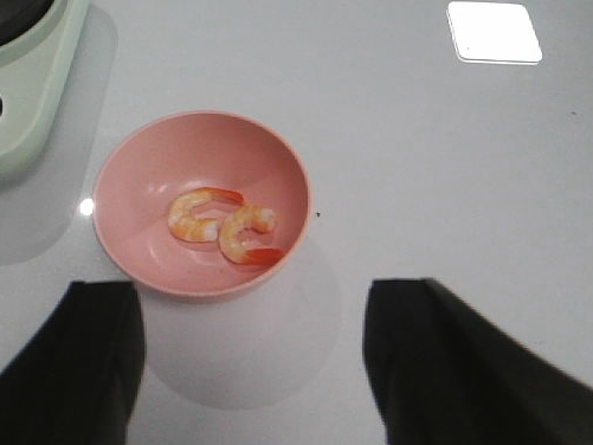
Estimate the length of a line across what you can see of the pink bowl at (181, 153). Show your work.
Physical size: about 13.1 cm
Opposite edges: (95, 205), (309, 205)
Size in pixels = 309 - 95 = 214 px
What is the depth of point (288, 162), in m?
0.381
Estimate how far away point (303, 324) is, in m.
0.373
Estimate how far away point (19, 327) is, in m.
0.369
